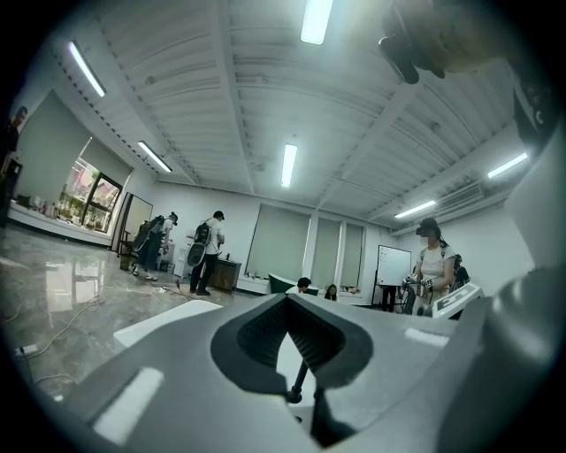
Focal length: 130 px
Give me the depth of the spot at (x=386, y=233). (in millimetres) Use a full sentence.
The spot at (x=386, y=233) sits 4255 mm from the camera.
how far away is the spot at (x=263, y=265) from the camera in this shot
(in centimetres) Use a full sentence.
Seen from the camera, the spot at (x=263, y=265) lies at a depth of 371.1 cm.
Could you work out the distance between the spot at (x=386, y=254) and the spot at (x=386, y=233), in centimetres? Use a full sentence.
A string stretched from the spot at (x=386, y=254) to the spot at (x=386, y=233) would measure 201.3 cm.
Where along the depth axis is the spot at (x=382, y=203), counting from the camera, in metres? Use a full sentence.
The spot at (x=382, y=203) sits 3.286 m from the camera.
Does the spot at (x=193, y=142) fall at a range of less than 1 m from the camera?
No.
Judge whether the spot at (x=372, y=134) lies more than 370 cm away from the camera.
No.
